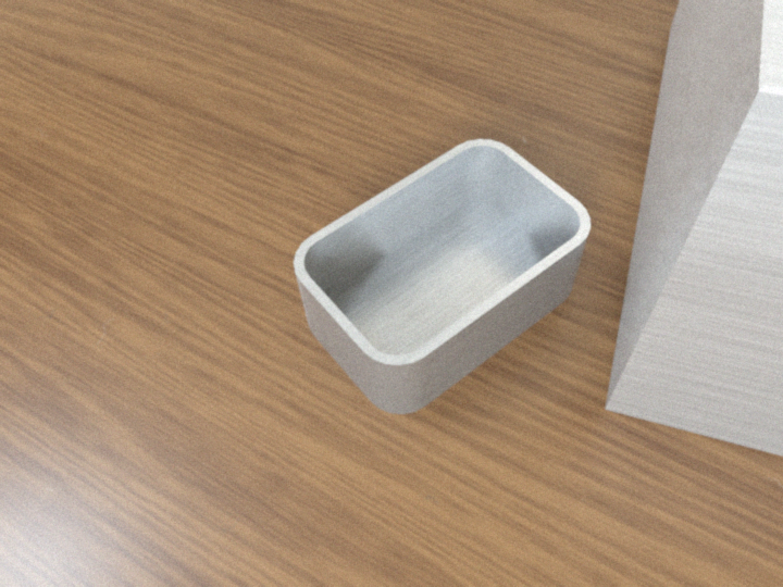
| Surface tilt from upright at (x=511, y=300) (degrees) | 1 |
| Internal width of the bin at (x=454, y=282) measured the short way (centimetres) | 5.8 |
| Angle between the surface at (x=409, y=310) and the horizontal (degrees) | 0 |
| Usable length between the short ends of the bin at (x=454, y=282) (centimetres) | 9.4 |
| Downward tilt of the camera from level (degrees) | 56 |
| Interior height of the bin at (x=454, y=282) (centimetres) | 3.4 |
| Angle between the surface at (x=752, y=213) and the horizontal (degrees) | 90 |
